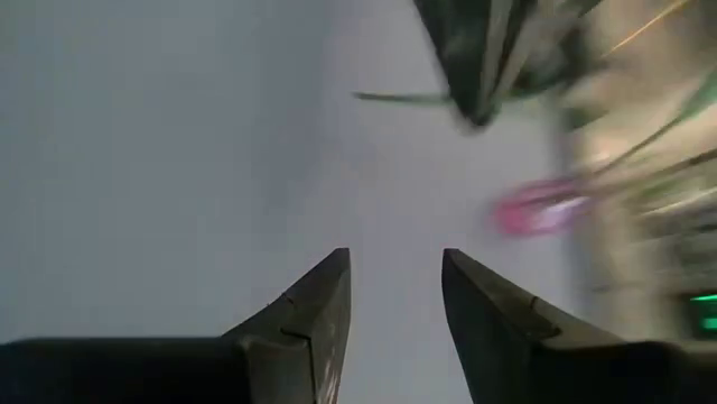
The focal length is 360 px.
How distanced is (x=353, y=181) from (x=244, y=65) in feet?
0.44

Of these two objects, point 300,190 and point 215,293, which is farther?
point 300,190

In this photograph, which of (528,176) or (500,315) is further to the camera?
(528,176)

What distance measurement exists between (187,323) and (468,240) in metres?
0.28

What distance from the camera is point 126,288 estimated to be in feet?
0.70

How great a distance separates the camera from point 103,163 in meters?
0.23

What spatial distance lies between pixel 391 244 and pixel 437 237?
58 mm

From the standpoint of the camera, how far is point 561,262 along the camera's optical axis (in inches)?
18.11

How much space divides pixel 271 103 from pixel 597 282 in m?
0.45

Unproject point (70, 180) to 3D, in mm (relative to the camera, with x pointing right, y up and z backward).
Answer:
(-178, 14, -215)

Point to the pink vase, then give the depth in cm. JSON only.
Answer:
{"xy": [543, 208], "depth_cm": 36.3}

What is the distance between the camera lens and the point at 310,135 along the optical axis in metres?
0.32

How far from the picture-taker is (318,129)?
0.33m

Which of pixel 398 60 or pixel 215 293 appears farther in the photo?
pixel 398 60

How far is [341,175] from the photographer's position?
0.32 metres

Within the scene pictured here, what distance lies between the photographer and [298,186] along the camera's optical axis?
29.6 cm

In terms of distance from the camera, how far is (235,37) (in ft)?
1.02

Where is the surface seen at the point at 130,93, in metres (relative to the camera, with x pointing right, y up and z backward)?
(-0.163, 0.077, -0.249)
